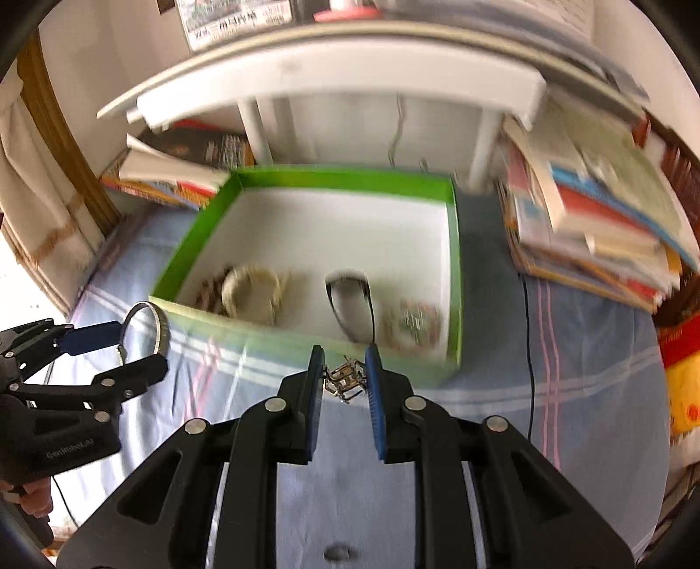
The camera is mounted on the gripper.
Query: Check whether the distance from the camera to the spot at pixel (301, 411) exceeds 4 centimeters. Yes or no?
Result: Yes.
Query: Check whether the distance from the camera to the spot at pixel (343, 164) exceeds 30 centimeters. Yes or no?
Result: Yes.
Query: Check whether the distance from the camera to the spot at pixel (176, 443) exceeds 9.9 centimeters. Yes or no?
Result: No.
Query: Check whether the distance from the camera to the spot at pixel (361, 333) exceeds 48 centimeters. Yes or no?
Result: No.
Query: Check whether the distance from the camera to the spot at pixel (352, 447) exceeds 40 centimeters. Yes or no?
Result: No.
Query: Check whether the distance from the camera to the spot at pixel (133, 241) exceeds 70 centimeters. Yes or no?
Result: No.
